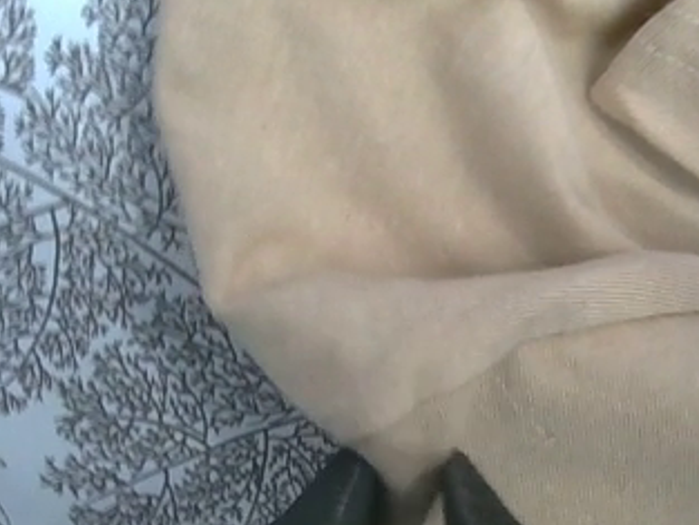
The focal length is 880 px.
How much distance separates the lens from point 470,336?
0.13 meters

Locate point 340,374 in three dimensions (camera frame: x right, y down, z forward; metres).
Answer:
(-0.001, 0.017, 0.133)

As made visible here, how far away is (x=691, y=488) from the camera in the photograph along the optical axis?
140 mm

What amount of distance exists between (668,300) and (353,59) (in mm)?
65

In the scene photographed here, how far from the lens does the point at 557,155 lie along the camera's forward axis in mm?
149

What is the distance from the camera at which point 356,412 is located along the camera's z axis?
0.13 m

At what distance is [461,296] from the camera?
0.14 metres

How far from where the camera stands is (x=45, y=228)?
155 mm

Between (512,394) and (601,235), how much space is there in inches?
1.33

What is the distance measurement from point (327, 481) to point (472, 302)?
1.40 inches

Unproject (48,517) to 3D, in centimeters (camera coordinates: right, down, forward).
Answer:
(-5.5, 4.6, 15.8)

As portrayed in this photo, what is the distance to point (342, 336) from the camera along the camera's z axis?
0.13 meters

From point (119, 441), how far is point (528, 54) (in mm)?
98

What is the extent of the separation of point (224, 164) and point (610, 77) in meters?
0.07

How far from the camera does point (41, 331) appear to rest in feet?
0.51

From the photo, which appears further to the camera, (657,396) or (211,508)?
(211,508)

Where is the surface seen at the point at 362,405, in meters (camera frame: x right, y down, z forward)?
(0.002, 0.022, 0.133)

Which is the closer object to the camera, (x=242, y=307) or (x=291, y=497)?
(x=242, y=307)

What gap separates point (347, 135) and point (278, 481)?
0.07 m

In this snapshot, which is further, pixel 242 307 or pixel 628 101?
pixel 628 101

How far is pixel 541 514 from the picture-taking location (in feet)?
0.46
